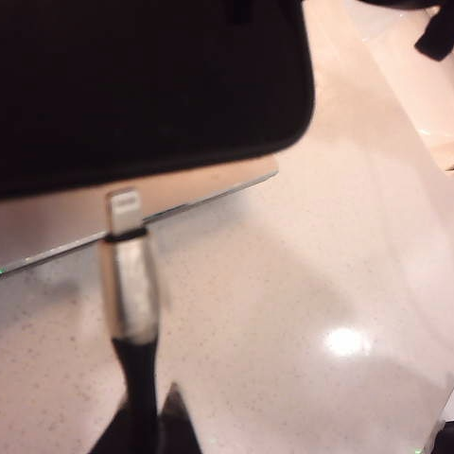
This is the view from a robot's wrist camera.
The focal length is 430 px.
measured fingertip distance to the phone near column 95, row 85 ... 6.7 centimetres
